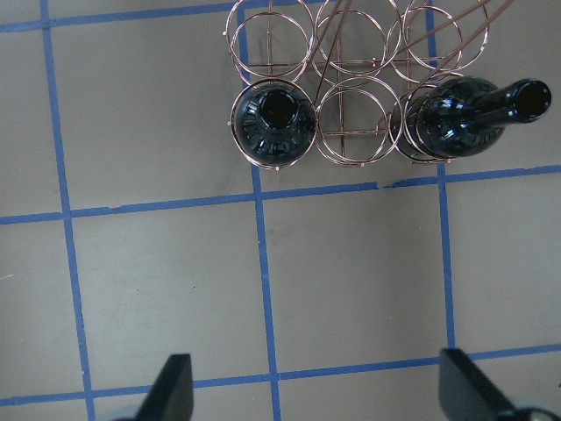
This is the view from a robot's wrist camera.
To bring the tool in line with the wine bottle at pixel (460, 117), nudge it right.
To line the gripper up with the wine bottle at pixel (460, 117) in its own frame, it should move 13.7 centimeters right and 11.9 centimeters up.
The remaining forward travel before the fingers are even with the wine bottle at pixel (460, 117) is 19.2 centimeters.
